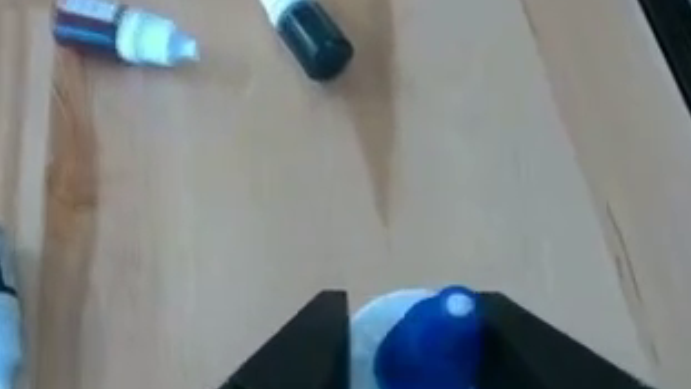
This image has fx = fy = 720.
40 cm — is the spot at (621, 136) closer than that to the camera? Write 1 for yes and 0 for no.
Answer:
1
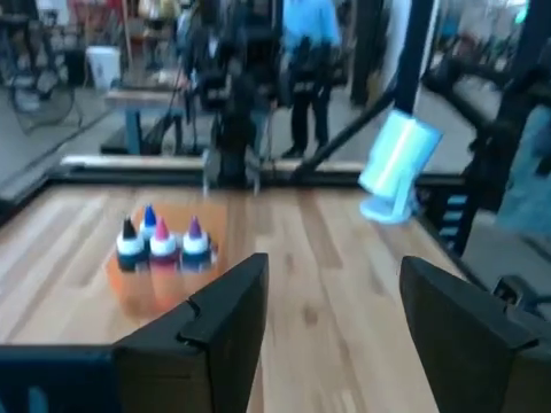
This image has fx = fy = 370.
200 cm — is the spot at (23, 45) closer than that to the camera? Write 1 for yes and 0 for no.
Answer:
0
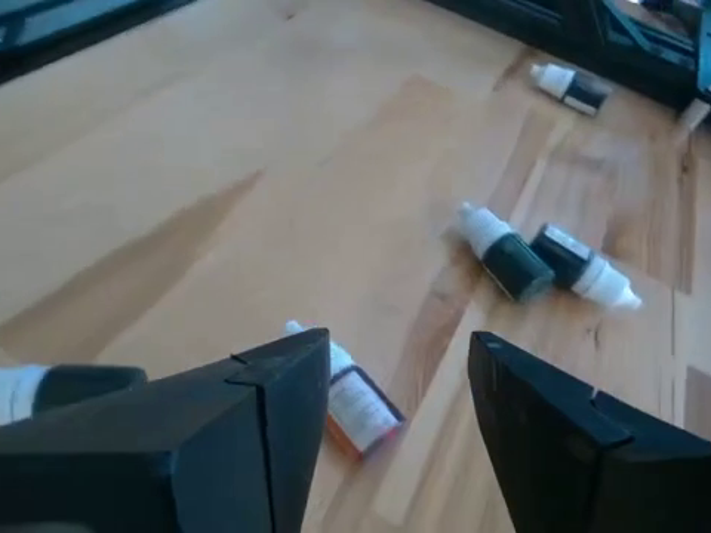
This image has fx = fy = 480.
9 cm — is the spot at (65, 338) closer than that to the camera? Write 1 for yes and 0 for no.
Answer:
0
